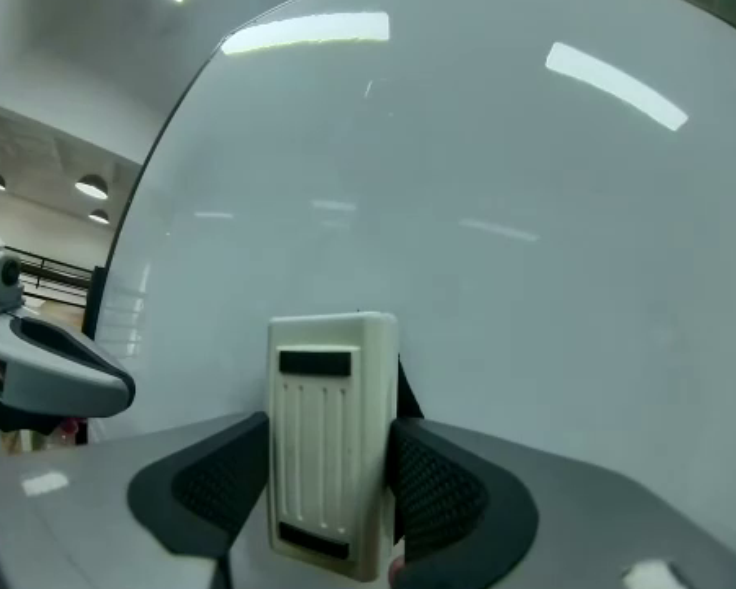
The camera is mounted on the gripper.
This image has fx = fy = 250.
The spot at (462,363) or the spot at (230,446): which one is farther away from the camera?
The spot at (462,363).
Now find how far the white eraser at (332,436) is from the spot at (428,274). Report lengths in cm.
The distance is about 9.7 cm.
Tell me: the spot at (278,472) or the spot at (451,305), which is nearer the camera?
I'd say the spot at (278,472).
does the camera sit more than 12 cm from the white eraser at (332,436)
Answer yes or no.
No.
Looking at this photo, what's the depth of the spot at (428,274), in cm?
Depth: 14.0 cm.
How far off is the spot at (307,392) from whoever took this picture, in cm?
Its depth is about 9.1 cm.
